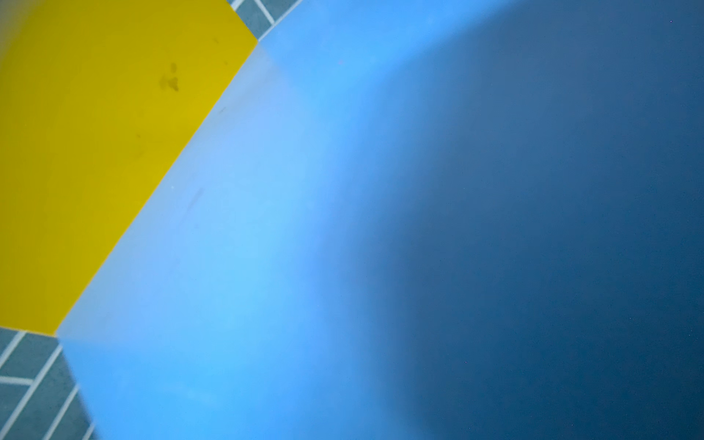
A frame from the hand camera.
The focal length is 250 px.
Checking: how far is pixel x=195, y=36 from my camera right now in centimeters? A rough figure will do.
14 centimetres
What's the camera depth reading for pixel x=121, y=84 in centimeters? A rough figure will do.
11 centimetres
Does pixel x=254, y=327 appear deeper in the image than pixel x=219, y=61?
nope
Please compute the straight-line distance between pixel x=453, y=81 and pixel x=219, y=61. (in centimeters) A rough figure will do.
17 centimetres
Pixel x=83, y=230 and pixel x=440, y=74: which of them is farther from the lens?
pixel x=83, y=230
the depth at pixel x=453, y=81 in centimeters? A rough figure will do.
3 centimetres
